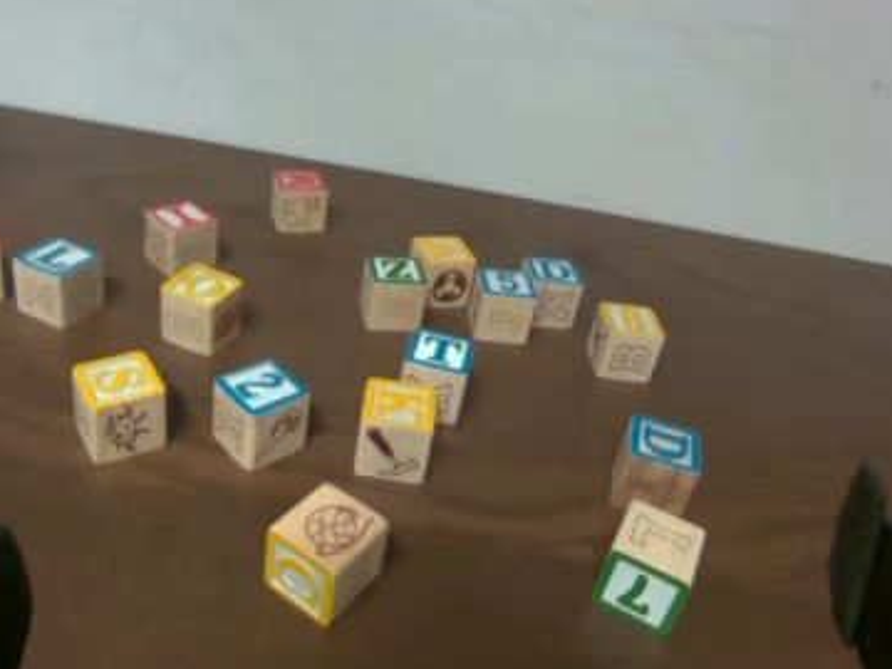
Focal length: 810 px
Input: How wide is the block at pixel (x=330, y=531), for grasping purposes? Round it. Use a full sentence.
Output: In reality, the block at pixel (x=330, y=531) is 4 cm wide.
Input: From this vantage point, how far off is the block at pixel (x=330, y=531)? Round it. Use a full sentence.
Output: The estimated depth of the block at pixel (x=330, y=531) from the camera is 27 cm.
